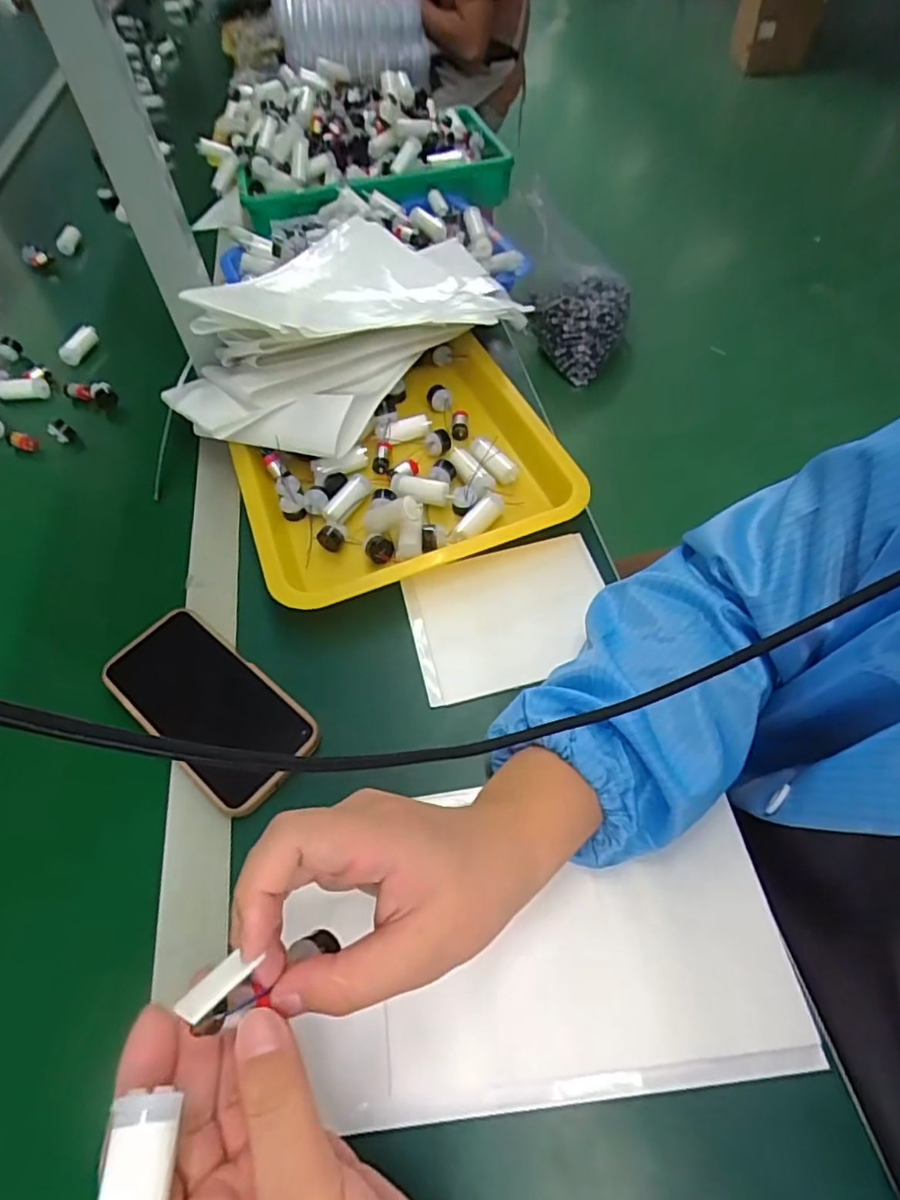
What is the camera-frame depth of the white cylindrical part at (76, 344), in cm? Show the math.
Edge pixels: (95, 329), (63, 363)
Actual size parallel to the image plane ≈ 5.4 cm
Size in the image = sqrt((95 - 63)^2 + (363 - 329)^2) = 47 px
Focal length ≈ 600 px
Distance = focal length * actual size / size in the image = 600 * 5.4 / 47 = 68.9 cm
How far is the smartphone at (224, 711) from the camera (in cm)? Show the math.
Edge pixels: (138, 636), (282, 780)
Actual size parallel to the image plane ≈ 13.9 cm
Size in the image = sqrt((282 - 138)^2 + (780 - 636)^2) = 204 px
Distance = focal length * actual size / size in the image = 600 * 13.9 / 204 = 40.9 cm
